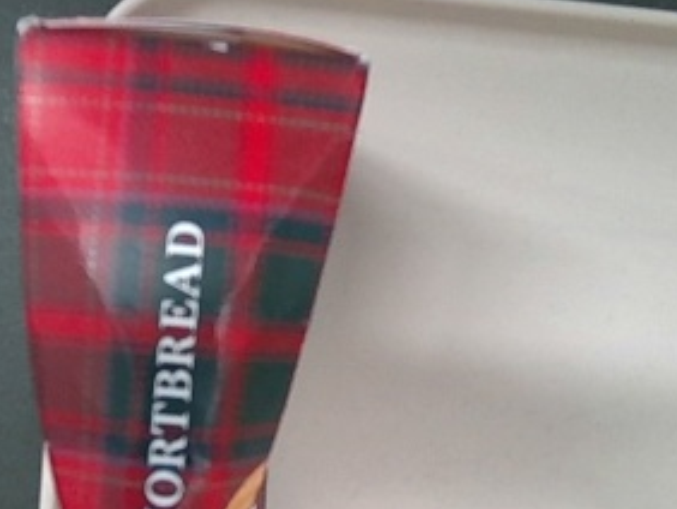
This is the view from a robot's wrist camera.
pixel x=361, y=406 depth estimate ... 224 mm
the red cookie box near x=181, y=414 vs pixel x=589, y=238 nearer ... the red cookie box near x=181, y=414
the red cookie box near x=181, y=414 to pixel x=171, y=219 dist ... 22 mm
pixel x=171, y=219 depth value ... 104 mm
viewer distance to pixel x=27, y=171 ... 105 mm
